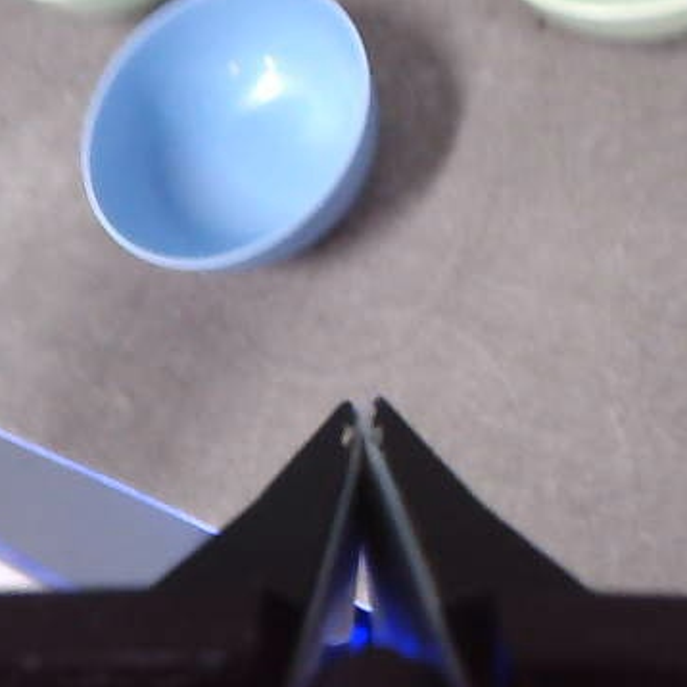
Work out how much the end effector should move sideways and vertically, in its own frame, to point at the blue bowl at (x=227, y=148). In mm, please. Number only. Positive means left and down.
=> [67, 32]
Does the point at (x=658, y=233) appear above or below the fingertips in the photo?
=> above
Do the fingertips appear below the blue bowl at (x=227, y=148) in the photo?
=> yes
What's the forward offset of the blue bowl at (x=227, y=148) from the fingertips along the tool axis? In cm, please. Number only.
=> 30.0
